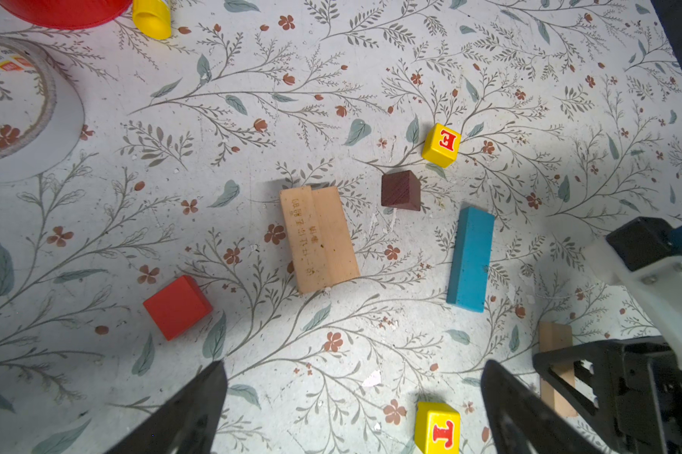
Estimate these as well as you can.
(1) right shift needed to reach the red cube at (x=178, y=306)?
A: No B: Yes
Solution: A: No
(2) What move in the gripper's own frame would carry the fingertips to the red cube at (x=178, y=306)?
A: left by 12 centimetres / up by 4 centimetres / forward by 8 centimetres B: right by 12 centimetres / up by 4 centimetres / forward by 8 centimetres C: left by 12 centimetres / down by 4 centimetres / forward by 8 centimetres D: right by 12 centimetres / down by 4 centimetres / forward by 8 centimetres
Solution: C: left by 12 centimetres / down by 4 centimetres / forward by 8 centimetres
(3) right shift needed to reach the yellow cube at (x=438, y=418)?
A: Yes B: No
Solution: A: Yes
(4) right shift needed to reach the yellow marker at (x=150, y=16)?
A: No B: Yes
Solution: A: No
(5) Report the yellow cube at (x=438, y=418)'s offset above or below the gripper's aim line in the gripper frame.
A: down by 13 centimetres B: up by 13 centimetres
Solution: A: down by 13 centimetres
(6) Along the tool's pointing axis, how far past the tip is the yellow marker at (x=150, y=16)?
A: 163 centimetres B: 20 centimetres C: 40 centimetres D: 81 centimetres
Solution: B: 20 centimetres
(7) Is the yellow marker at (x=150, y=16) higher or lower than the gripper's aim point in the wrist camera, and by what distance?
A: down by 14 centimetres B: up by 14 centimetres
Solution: B: up by 14 centimetres
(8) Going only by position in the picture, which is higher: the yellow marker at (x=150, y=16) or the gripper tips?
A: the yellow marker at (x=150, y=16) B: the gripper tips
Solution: A: the yellow marker at (x=150, y=16)
